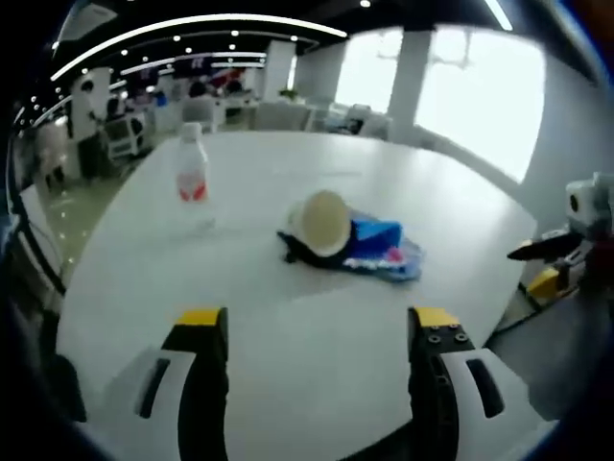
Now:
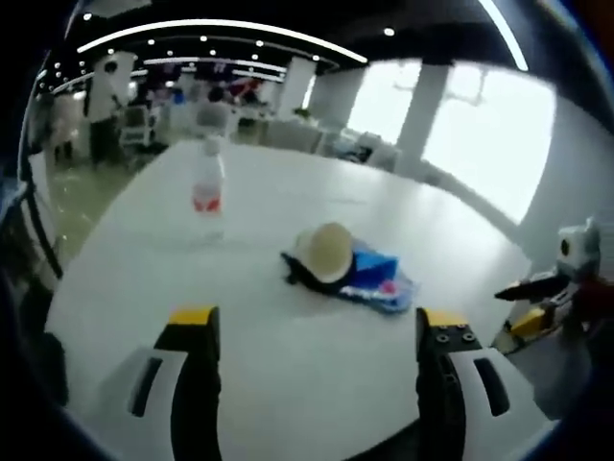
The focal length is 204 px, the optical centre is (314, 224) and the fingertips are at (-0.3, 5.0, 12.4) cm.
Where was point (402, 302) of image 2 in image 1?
[411, 269]
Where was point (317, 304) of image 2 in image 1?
[318, 281]
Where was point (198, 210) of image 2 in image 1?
[185, 201]
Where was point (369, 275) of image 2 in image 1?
[372, 243]
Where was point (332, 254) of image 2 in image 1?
[328, 226]
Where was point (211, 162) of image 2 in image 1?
[191, 150]
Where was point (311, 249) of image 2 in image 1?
[305, 223]
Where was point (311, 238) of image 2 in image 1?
[303, 211]
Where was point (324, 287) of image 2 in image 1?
[324, 261]
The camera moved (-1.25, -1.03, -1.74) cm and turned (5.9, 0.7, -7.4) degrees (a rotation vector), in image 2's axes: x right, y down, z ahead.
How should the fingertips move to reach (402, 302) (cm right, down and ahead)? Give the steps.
Match in image 1: (411, 269)
Lens distortion: too large to triangulate
Depth ≈ 30.0 cm
Right of the camera ≈ 14.6 cm
Down from the camera ≈ 12.9 cm
From the fingertips = (right, down, depth) - fingertips = (14.6, 12.9, 30.0) - (-0.3, 5.0, 12.4) = (14.9, 7.9, 17.6) cm
Is that point where the fingertips would close? no
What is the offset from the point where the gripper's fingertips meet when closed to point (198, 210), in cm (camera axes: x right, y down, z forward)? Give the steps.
Match in image 1: (185, 201)
Lens distortion: too large to triangulate
Depth ≈ 28.2 cm
Right of the camera ≈ -18.3 cm
Down from the camera ≈ -2.2 cm
From the fingertips = (right, down, depth) - fingertips = (-18.3, -2.2, 28.2) - (-0.3, 5.0, 12.4) = (-18.0, -7.2, 15.8) cm
Is that point where the fingertips would close? no
